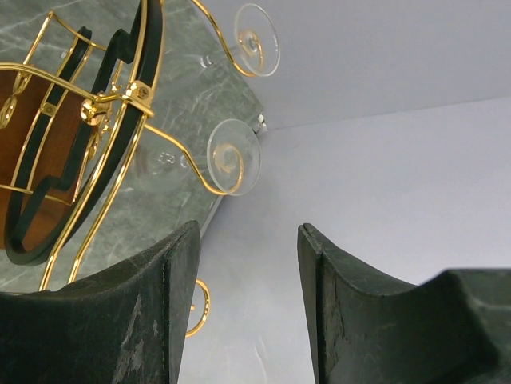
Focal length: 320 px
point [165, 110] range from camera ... 54.3 centimetres.
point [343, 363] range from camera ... 7.5 centimetres.
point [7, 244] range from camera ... 28.4 centimetres.
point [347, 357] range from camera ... 7.1 centimetres.
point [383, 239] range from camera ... 44.7 centimetres.
